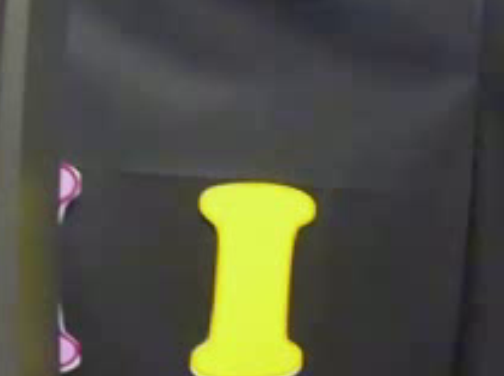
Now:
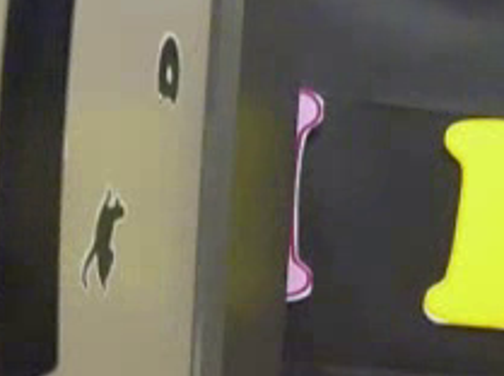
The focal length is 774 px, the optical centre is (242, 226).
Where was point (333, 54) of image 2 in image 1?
[91, 125]
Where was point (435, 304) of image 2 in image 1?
[202, 364]
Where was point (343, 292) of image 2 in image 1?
[112, 359]
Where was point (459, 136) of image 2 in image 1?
[214, 200]
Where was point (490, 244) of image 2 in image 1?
[251, 302]
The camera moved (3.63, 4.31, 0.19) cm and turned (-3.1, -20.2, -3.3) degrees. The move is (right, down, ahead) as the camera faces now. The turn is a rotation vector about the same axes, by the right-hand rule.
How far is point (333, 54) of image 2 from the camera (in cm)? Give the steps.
Match in image 1: (91, 125)
Lens distortion: too large to triangulate
Depth ≈ 94.3 cm
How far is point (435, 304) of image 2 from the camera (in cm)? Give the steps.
Match in image 1: (202, 364)
Lens distortion: too large to triangulate
Depth ≈ 97.0 cm
